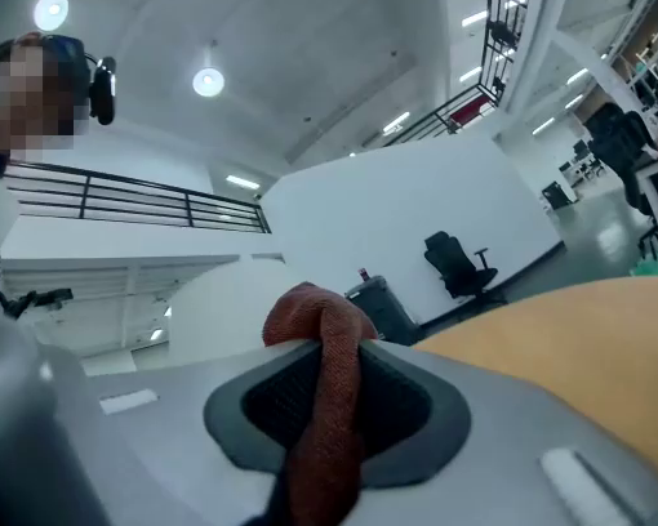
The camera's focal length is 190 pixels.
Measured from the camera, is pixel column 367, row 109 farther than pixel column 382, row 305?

Yes.

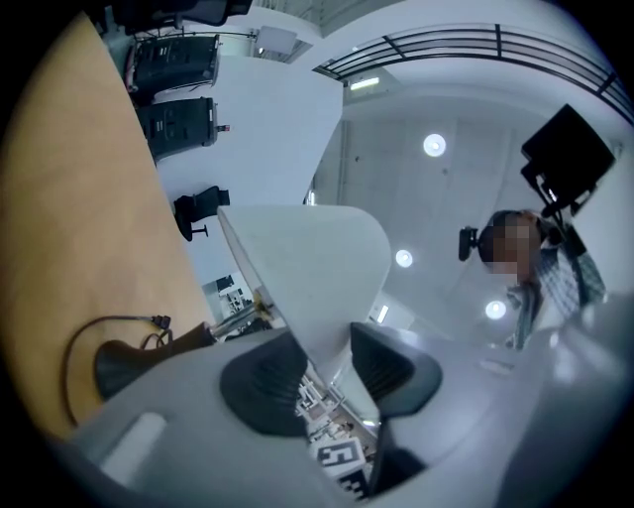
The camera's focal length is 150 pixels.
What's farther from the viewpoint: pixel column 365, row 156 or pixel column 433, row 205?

Pixel column 365, row 156.

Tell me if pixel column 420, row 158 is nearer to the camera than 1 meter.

No.

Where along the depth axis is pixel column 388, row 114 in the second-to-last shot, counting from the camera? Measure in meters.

5.46 meters.

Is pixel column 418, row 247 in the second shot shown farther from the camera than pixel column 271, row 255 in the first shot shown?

Yes.

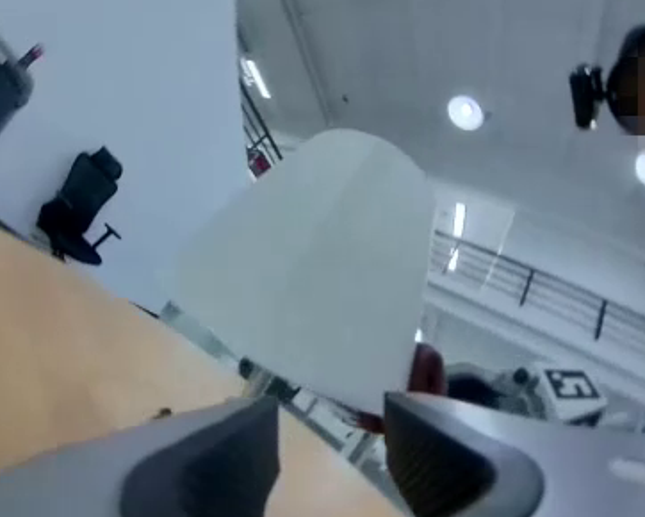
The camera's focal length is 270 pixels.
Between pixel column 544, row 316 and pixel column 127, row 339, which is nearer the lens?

Pixel column 127, row 339.

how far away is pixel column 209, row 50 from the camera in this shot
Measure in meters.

2.15 meters.

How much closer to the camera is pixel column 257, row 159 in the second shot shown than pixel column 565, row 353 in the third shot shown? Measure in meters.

0.54 meters.

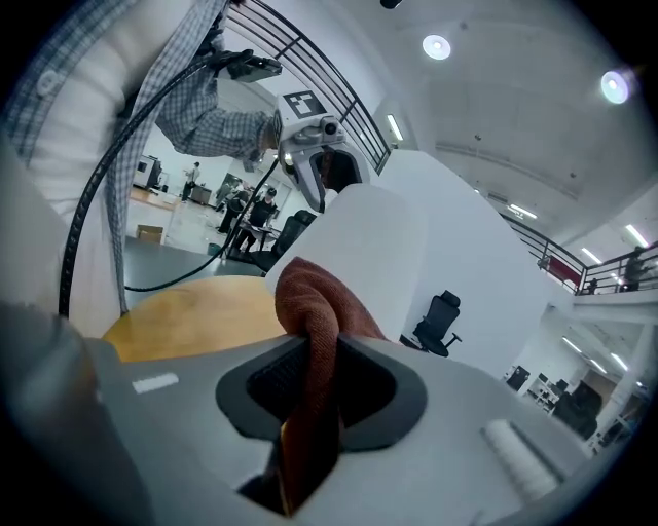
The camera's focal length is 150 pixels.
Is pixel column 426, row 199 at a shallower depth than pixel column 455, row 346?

No.

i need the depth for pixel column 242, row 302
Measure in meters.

0.42 meters.

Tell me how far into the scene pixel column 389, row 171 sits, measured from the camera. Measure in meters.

3.09 meters.

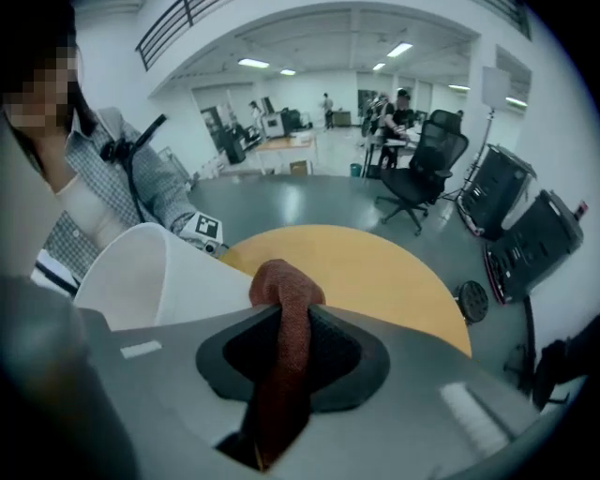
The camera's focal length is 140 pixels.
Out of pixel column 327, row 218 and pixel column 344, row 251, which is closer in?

Pixel column 344, row 251.

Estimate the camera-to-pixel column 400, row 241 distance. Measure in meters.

1.24 meters.

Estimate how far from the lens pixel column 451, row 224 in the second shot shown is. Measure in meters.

3.36 meters.

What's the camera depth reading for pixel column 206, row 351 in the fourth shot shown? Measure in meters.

0.22 meters.

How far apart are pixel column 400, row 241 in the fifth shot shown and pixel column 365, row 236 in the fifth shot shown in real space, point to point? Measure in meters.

1.12 meters.

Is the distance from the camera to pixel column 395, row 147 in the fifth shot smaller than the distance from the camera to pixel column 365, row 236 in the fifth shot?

No.

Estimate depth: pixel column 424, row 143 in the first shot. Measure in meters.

2.29 meters.

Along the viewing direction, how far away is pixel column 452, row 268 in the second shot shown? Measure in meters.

3.60 meters.

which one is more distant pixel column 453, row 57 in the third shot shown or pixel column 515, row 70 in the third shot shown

Pixel column 453, row 57 in the third shot shown.

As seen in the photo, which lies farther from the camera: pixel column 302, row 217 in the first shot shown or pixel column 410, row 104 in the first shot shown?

Pixel column 410, row 104 in the first shot shown.

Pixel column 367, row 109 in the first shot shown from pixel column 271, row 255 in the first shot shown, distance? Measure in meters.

5.45 meters.

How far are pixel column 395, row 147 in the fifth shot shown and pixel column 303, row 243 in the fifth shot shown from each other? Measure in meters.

1.40 meters.

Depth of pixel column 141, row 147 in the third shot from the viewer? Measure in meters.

2.09 meters.

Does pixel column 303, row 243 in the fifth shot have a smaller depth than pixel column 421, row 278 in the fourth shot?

Yes.

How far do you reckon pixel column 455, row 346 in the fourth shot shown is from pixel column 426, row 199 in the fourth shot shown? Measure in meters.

2.52 meters.

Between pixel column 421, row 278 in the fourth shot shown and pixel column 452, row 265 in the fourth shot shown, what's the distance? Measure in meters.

0.54 meters.

